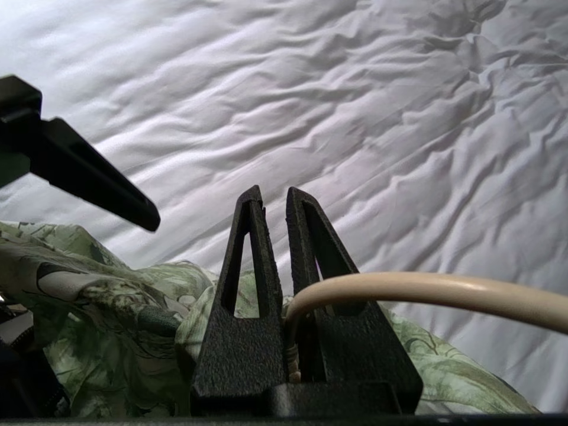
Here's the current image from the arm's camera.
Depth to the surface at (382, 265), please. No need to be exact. About 48 cm
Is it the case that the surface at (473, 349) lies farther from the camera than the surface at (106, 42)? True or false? False
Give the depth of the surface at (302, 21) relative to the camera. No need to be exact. About 57 cm
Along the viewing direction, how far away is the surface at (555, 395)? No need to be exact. About 45 cm
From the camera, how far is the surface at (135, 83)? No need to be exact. About 53 cm
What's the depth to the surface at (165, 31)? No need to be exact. About 55 cm
